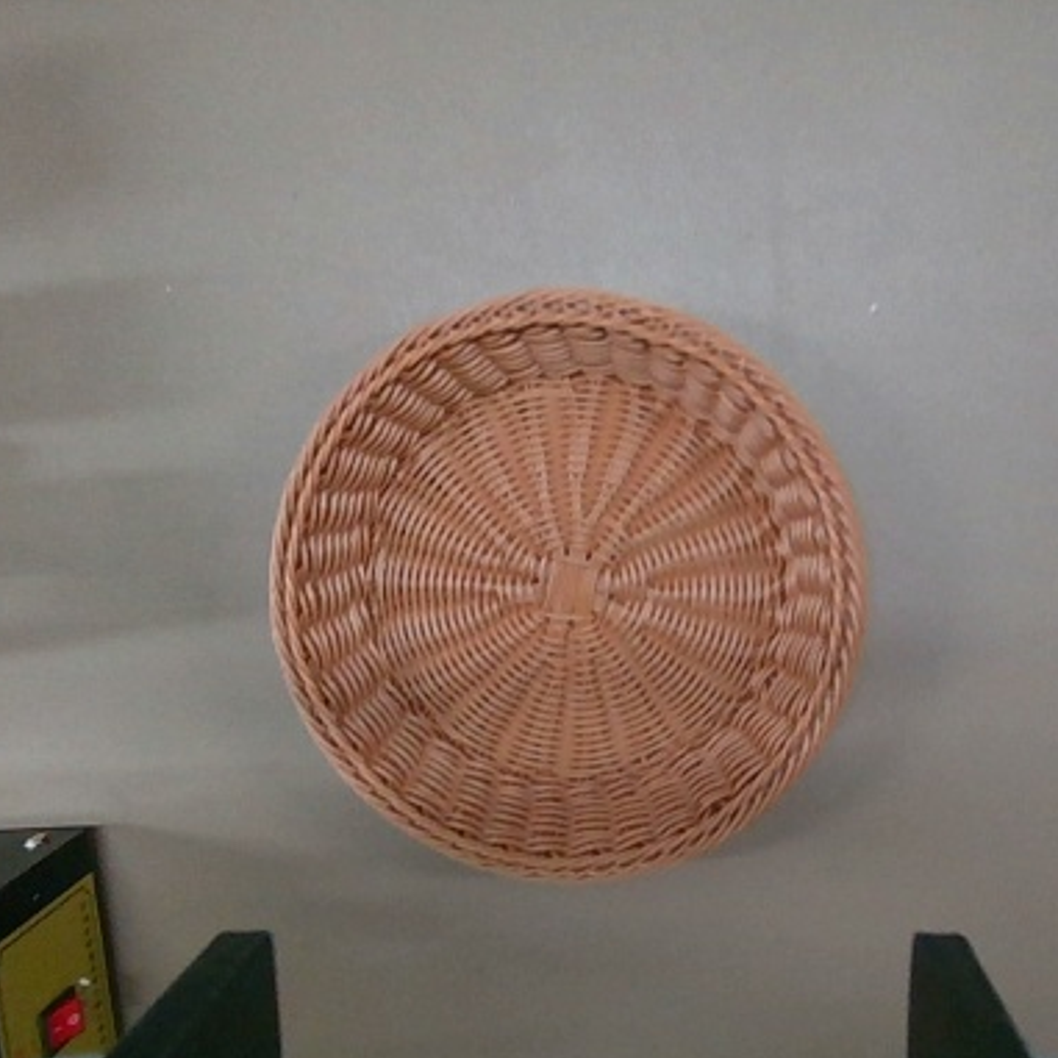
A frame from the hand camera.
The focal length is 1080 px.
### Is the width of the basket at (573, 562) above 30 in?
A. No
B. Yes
A

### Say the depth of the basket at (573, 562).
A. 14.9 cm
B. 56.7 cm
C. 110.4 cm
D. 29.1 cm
B

